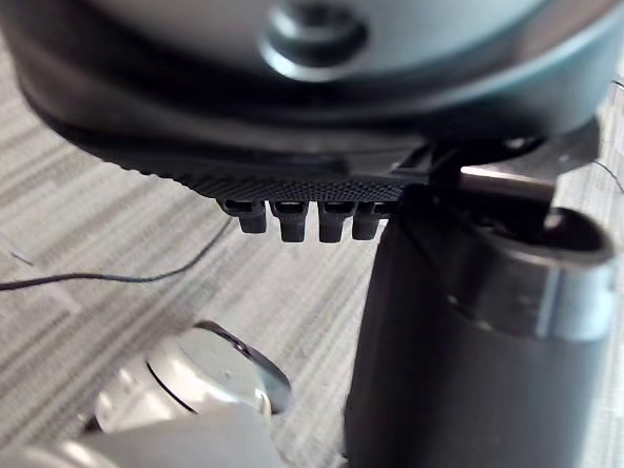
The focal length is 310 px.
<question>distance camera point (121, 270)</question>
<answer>about 61.0 centimetres</answer>
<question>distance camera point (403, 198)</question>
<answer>about 6.9 centimetres</answer>
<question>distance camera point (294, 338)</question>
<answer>about 65.5 centimetres</answer>
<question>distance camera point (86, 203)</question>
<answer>about 64.2 centimetres</answer>
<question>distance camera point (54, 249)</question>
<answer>about 59.2 centimetres</answer>
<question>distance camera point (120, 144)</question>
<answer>about 6.0 centimetres</answer>
